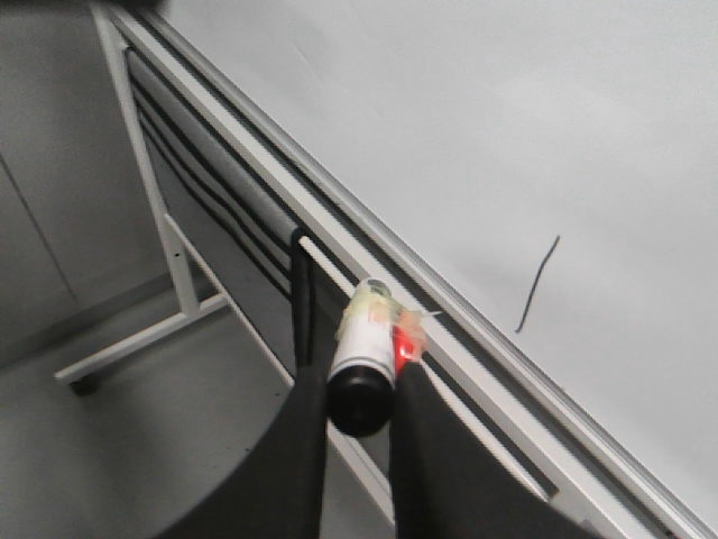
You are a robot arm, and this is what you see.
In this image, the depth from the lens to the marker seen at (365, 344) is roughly 11.9 cm.
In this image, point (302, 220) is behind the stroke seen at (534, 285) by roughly 23.8 cm.
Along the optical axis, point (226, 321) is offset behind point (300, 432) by 126.7 cm.
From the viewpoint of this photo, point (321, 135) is 39.3 cm away.
